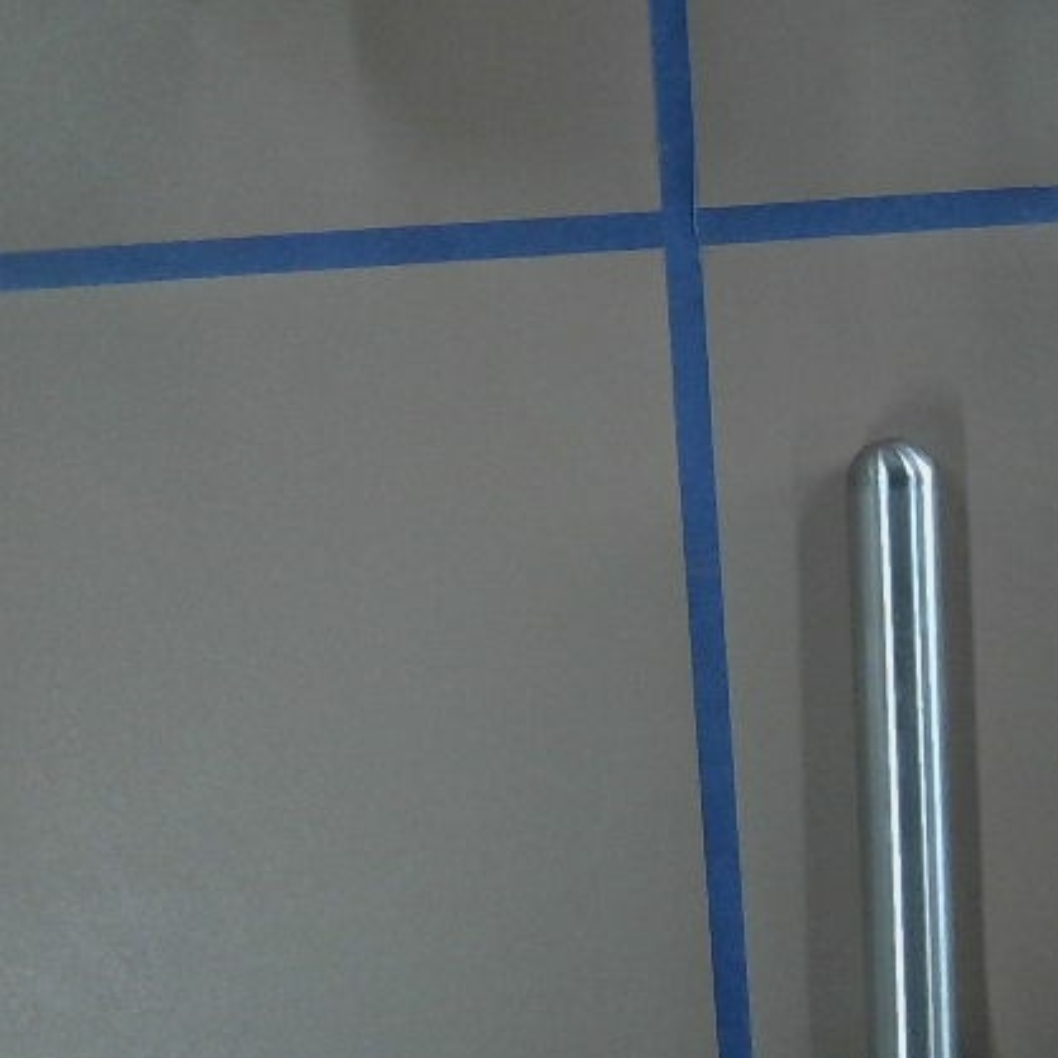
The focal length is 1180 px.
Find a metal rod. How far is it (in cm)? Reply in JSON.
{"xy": [899, 687], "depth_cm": 32.0}
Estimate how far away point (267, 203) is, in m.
0.31
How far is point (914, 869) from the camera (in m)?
0.33
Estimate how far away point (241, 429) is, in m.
0.31
